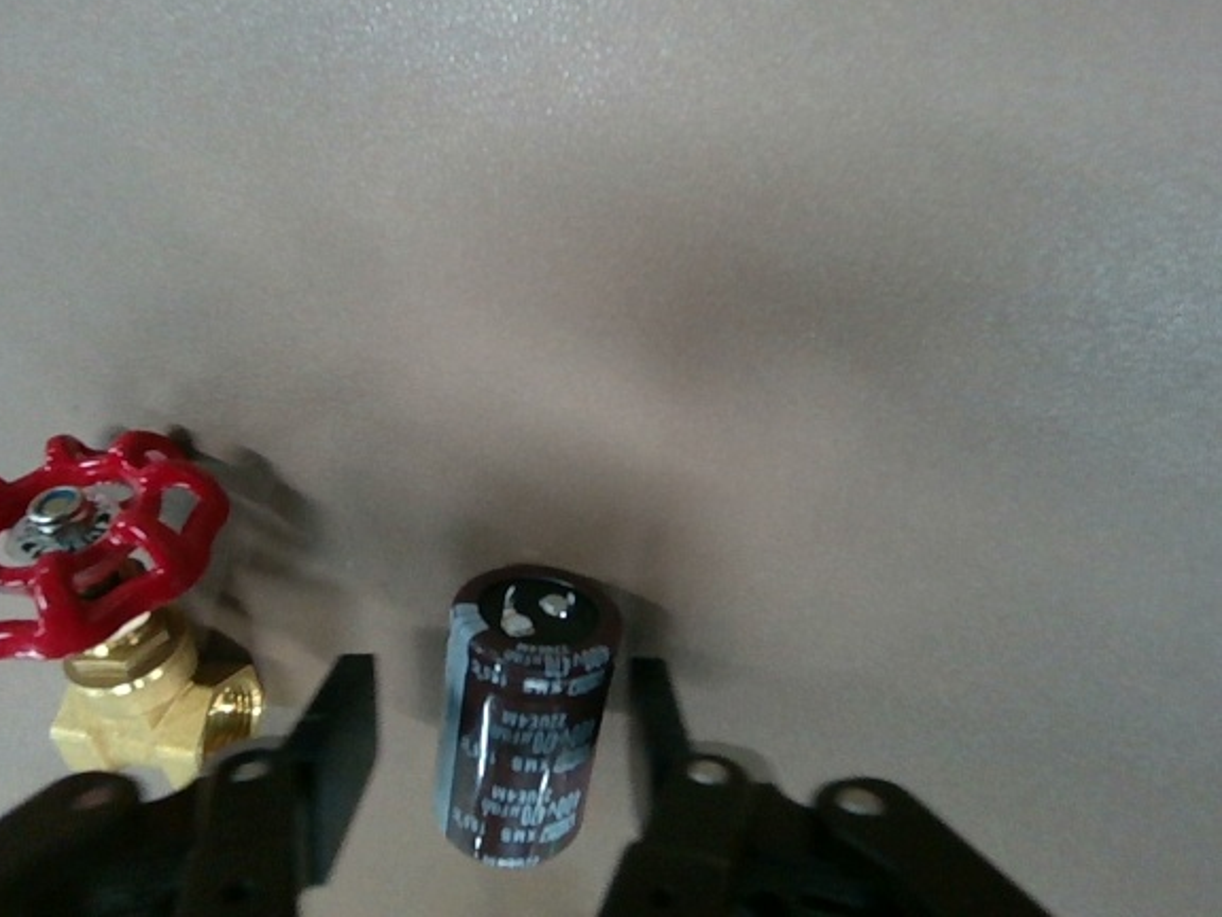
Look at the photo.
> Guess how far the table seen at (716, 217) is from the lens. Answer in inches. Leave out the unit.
5.2
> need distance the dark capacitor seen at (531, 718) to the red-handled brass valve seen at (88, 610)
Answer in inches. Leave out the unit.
2.9
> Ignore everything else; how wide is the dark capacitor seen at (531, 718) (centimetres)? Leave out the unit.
2.7
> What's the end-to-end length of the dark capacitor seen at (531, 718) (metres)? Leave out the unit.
0.054
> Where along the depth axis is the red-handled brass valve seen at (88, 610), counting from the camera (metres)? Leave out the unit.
0.130
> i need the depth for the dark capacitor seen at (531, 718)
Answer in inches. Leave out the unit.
5.4
